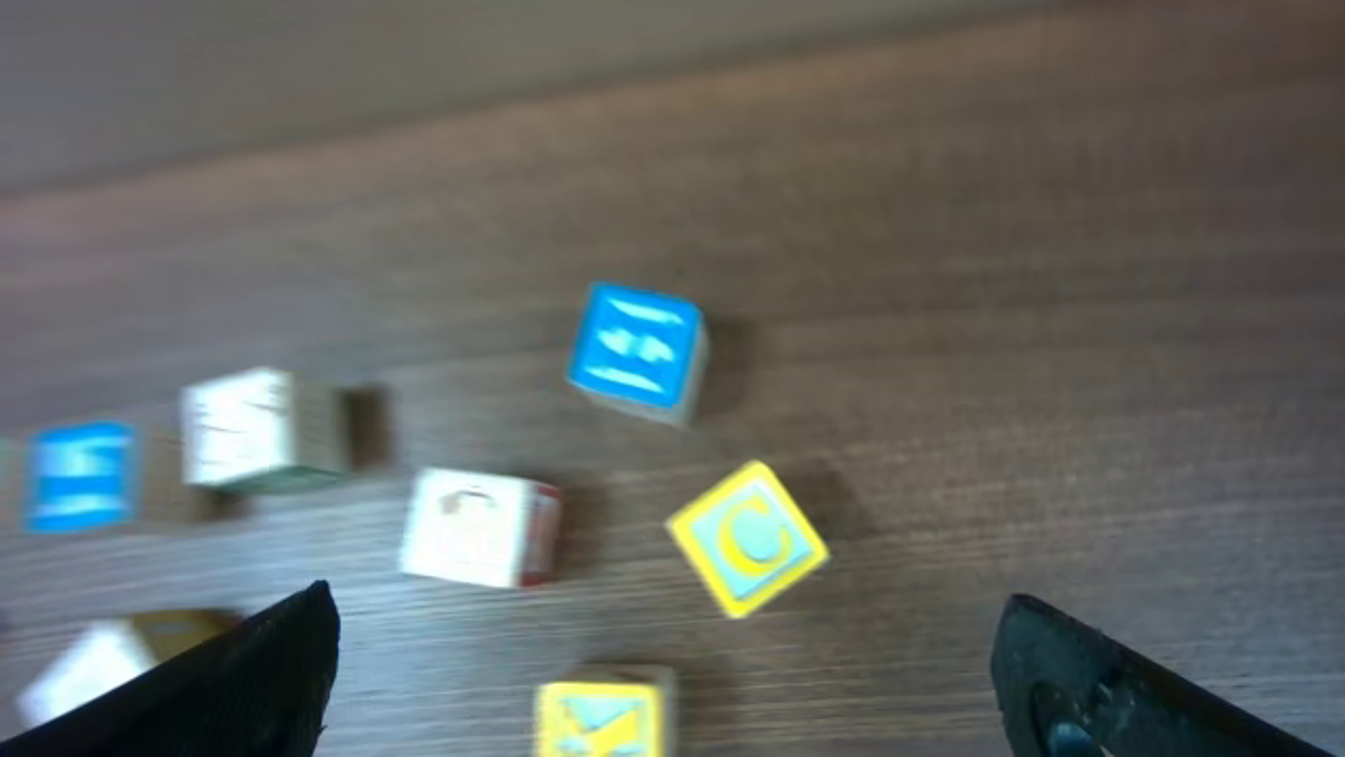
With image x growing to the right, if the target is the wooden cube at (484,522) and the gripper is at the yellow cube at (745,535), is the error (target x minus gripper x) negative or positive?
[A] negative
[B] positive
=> [A] negative
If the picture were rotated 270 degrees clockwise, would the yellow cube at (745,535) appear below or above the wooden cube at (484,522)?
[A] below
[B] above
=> [B] above
